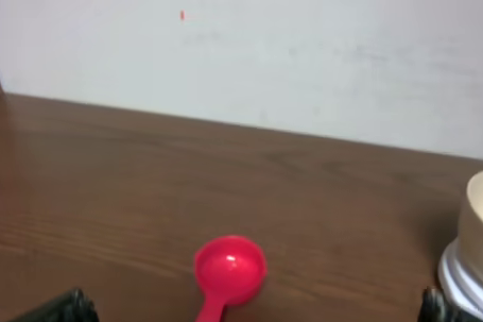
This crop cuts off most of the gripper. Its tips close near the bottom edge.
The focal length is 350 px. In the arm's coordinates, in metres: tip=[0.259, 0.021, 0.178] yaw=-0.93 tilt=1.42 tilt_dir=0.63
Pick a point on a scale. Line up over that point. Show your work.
Scale: pixel (479, 303)
Spot straight below the gripper: below the picture
Gap right in the picture ~ 0.209 m
Gap up in the picture ~ 0.133 m
Picture right, in the arm's axes = (cos(yaw), sin(yaw)) = (cos(-0.93), sin(-0.93)) = (0.598, -0.802)
Picture up, in the arm's axes = (-sin(yaw), cos(yaw)) = (0.802, 0.598)
Move = gap right * picture right + gap up * picture up = 0.209 * (0.598, -0.802) + 0.133 * (0.802, 0.598) = (0.232, -0.088) m
New position = tip + move = (0.259, 0.021) + (0.232, -0.088) = (0.491, -0.067) m
Length of the move = sqrt(0.232**2 + (-0.088)**2) = 0.248 m
Lined up already (within 0.02 m)? 0.248 >= 0.02, so no
